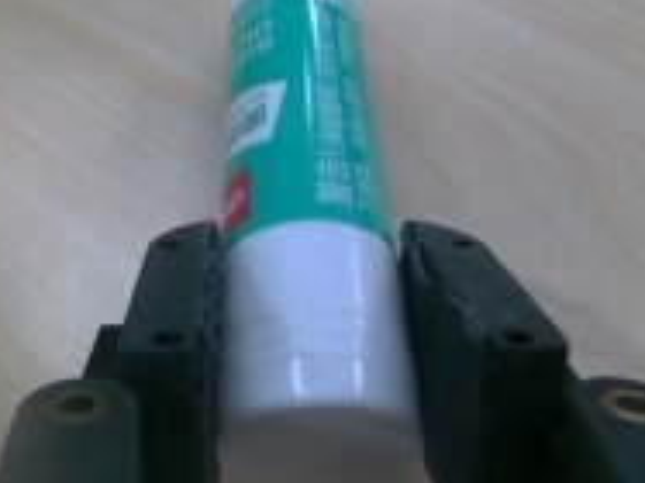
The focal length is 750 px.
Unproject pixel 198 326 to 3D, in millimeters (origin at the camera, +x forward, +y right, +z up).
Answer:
(77, -13, -9)

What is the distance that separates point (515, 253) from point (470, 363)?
6.1 cm

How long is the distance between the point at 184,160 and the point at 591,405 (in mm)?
93

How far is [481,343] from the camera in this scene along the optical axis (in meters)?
0.075

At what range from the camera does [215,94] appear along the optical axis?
0.503 feet

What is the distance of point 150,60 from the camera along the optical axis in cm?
15.8

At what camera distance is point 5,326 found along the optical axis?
0.125m

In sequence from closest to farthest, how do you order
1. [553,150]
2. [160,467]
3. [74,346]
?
[160,467] < [74,346] < [553,150]

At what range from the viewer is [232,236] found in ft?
0.318

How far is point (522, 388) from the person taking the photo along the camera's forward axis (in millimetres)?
75

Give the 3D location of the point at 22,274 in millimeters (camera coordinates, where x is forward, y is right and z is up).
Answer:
(130, -54, -6)

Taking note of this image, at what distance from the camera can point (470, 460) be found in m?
0.078

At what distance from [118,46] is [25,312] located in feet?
0.215

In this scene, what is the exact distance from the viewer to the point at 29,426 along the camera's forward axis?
65mm

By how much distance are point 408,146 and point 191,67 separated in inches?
1.94

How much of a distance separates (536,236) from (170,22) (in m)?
0.090

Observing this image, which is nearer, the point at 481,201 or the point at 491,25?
the point at 481,201

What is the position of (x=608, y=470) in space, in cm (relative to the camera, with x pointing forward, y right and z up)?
(6.5, 2.4, -1.9)

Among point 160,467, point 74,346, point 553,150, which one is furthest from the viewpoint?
point 553,150

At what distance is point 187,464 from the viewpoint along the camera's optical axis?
75mm

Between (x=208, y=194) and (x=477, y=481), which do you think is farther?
(x=208, y=194)

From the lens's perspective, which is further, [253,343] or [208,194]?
[208,194]
